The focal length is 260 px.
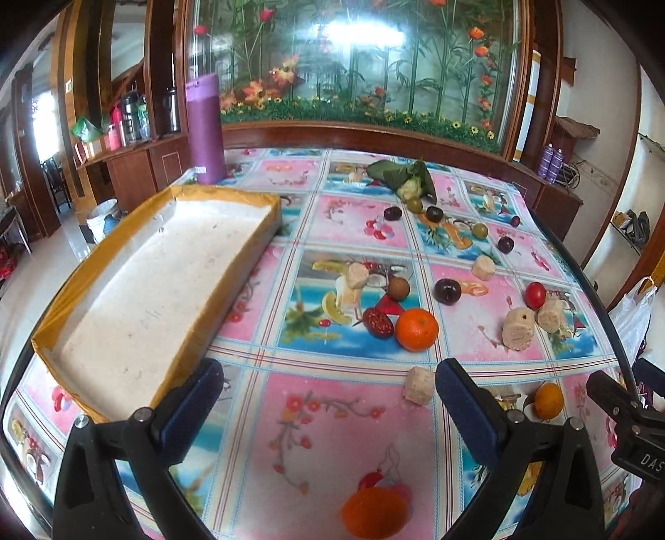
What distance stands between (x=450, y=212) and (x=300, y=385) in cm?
37.2

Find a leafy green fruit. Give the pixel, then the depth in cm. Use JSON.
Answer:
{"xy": [412, 182], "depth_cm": 37.9}

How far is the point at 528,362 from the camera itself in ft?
0.62

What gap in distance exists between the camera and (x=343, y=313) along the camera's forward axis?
22.6 cm

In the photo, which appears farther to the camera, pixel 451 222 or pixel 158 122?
pixel 158 122

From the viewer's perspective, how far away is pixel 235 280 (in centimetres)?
21.4

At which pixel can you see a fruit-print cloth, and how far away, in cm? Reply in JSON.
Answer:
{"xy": [341, 416], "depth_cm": 15.9}

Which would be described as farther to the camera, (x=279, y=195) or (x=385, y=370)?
(x=279, y=195)

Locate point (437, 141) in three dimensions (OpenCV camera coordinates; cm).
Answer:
(54.5, -72.7, 104.4)

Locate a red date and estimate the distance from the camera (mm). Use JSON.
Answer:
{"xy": [377, 322], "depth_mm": 203}

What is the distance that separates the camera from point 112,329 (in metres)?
0.19

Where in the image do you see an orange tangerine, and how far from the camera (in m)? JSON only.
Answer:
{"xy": [416, 329], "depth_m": 0.185}

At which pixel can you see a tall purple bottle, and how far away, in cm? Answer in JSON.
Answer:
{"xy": [205, 129], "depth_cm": 35.8}

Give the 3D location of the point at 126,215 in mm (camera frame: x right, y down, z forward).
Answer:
(-1252, -441, 1173)

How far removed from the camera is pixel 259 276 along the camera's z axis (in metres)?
0.25

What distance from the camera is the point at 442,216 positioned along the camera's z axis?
1.164 feet

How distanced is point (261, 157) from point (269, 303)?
42.4cm

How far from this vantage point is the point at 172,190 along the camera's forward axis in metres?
0.30

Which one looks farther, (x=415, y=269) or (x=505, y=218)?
(x=505, y=218)

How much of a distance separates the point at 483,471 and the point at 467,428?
0.373 feet

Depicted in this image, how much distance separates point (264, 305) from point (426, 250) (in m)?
0.20

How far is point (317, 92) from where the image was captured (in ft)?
3.34
